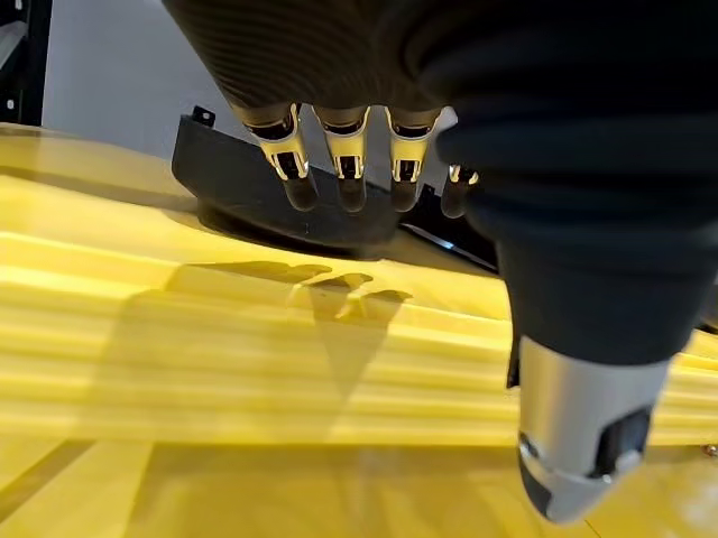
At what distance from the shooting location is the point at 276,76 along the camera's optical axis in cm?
8.1

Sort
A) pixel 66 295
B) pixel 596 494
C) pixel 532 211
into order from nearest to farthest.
pixel 532 211 < pixel 596 494 < pixel 66 295

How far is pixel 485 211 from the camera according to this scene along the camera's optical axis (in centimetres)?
6.1

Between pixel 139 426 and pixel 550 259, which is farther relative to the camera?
pixel 139 426

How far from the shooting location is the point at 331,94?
0.085 metres

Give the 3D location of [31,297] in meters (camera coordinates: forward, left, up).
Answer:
(0.107, 0.102, -0.003)

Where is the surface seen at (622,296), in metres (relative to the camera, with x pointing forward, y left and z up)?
(0.055, -0.039, -0.001)

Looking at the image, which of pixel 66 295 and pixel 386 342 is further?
pixel 386 342

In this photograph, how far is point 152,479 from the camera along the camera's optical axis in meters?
0.180

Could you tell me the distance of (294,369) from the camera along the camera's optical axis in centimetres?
14.4

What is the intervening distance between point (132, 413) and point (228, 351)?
41mm

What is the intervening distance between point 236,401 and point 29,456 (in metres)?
0.101

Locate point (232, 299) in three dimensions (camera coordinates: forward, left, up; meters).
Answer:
(0.129, 0.049, -0.004)

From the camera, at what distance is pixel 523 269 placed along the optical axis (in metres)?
0.061

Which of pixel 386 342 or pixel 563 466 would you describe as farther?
pixel 386 342

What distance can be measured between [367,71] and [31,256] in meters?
0.115

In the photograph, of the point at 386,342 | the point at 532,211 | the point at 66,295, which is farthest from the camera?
the point at 386,342

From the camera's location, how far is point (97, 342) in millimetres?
118

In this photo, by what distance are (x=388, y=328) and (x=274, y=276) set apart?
0.053 meters

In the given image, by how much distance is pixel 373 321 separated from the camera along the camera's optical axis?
148 mm

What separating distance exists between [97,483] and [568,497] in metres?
0.201

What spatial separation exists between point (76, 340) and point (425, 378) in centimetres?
13.3

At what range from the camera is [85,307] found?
0.113m
